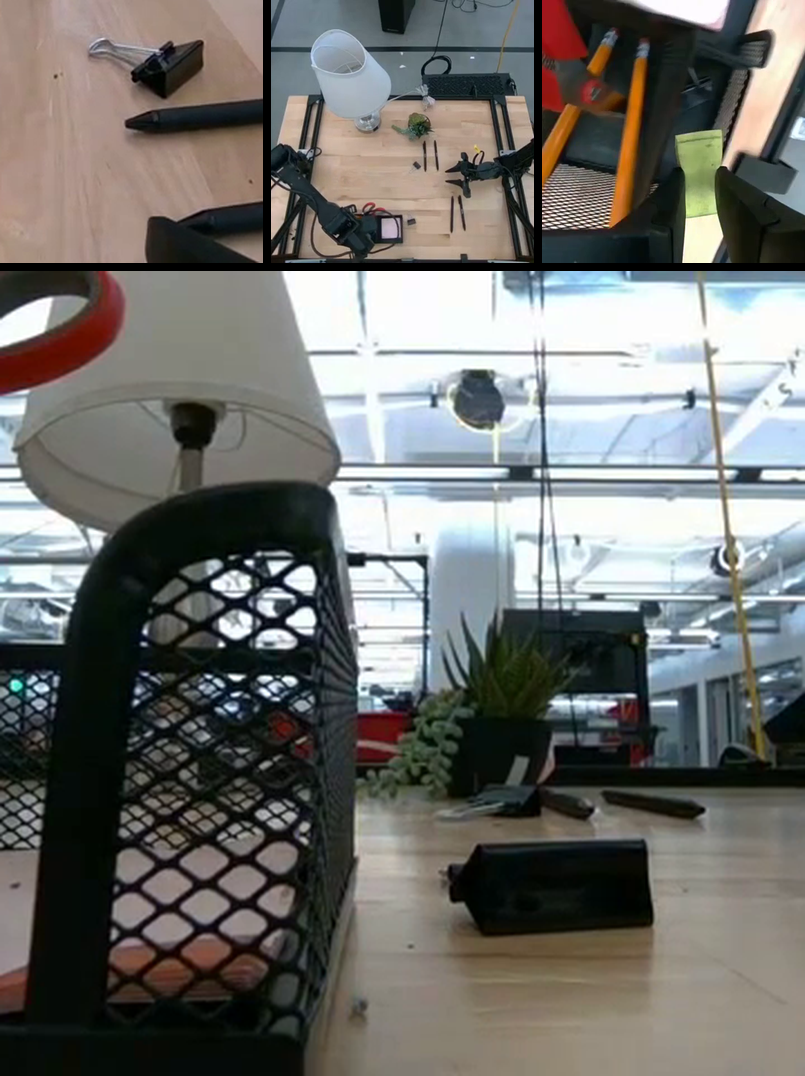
**Question:** Let me know the depth of the spot at (48, 230). Report lengths in cm.
**Answer:** About 16 cm.

**Question:** Let me know the depth of the spot at (59, 24). Report lengths in cm.
**Answer:** About 27 cm.

**Question:** Let me know the depth of the spot at (193, 21). Report lengths in cm.
**Answer:** About 28 cm.

**Question:** Let me know the depth of the spot at (194, 197). Report lengths in cm.
**Answer:** About 17 cm.

**Question:** Let me know the depth of the spot at (137, 97). Report lengths in cm.
**Answer:** About 22 cm.

**Question:** Let me know the depth of the spot at (68, 127). Report lengths in cm.
**Answer:** About 20 cm.

